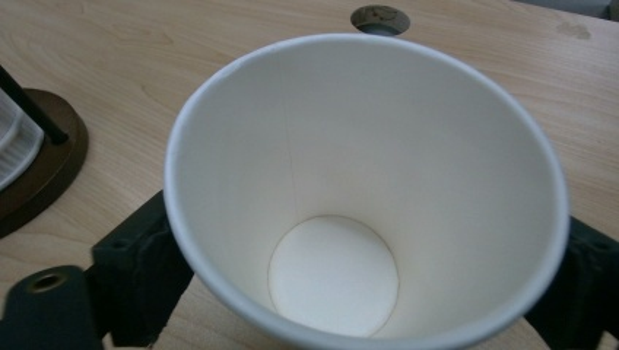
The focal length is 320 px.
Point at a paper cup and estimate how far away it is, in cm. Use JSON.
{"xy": [365, 181], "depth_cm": 10.8}
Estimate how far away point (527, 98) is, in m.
0.208
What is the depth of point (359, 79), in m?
0.082
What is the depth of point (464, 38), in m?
0.248
